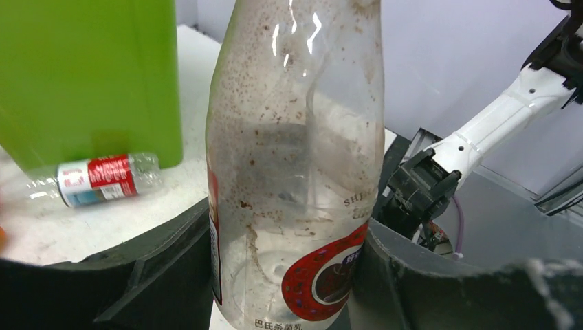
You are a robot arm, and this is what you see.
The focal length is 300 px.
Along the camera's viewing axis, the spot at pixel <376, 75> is 75 mm out.
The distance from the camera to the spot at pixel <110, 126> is 412 mm.
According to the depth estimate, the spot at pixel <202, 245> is 115 mm from the camera.
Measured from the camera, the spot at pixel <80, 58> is 331 mm away.
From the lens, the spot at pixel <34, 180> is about 403 mm away.
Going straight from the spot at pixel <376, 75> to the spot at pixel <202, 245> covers 87 mm.
